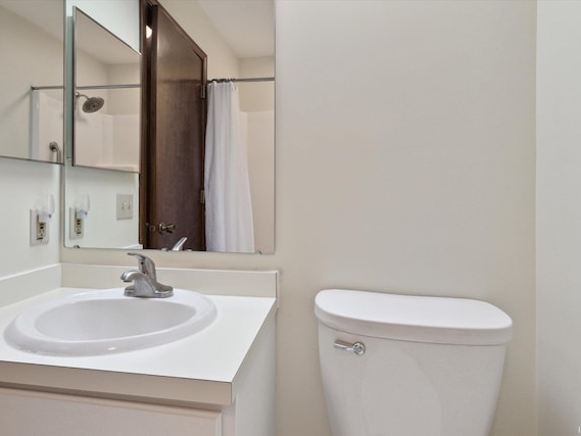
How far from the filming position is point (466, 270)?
3.21ft

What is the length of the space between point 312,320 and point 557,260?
0.65m

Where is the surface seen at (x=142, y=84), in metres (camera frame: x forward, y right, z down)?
(1.10, -0.49, -0.44)

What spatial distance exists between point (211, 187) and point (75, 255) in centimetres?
54

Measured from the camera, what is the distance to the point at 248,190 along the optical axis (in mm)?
1041

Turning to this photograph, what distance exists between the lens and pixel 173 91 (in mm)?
1079

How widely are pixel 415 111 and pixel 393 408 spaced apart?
30.8 inches

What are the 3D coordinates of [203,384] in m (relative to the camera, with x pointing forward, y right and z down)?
(0.54, -0.14, 0.27)

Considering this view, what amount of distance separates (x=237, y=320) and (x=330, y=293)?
29 centimetres

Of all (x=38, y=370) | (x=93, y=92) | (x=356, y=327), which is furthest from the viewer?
(x=93, y=92)

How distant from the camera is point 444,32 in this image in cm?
98

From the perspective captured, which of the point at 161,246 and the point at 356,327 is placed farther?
the point at 161,246

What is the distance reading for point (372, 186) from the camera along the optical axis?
1006 millimetres

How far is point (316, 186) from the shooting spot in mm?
1026

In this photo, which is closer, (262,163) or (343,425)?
(343,425)

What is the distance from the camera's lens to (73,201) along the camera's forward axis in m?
1.14

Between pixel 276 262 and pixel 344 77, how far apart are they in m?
0.59

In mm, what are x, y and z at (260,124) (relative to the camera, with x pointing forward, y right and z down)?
(1030, -92, -287)

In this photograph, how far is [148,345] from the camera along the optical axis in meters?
0.64

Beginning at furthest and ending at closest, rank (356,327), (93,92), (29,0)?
(93,92), (29,0), (356,327)

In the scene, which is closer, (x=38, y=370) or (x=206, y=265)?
(x=38, y=370)

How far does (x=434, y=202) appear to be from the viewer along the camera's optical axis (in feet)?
3.24

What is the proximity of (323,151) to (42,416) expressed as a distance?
89 cm
